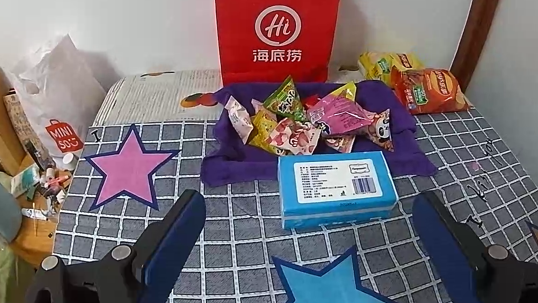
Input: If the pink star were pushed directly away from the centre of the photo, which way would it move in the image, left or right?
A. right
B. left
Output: B
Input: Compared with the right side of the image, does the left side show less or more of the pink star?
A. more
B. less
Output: A
